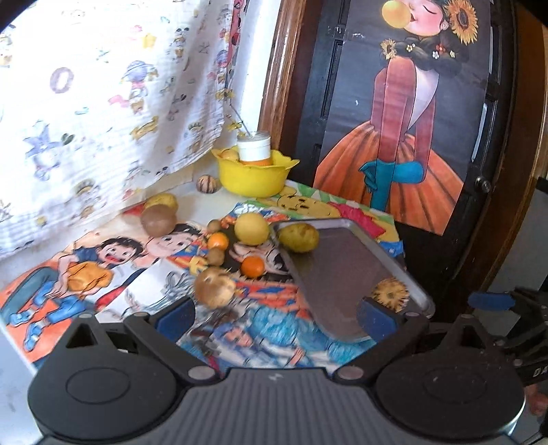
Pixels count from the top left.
Seen from the camera, the spot at [152, 240] lies at a depth of 40 centimeters.
From the viewpoint of this photo, the spot at [314, 372] is 6 centimeters away.
Measured from the camera, the spot at [163, 284] is 30 centimeters away.
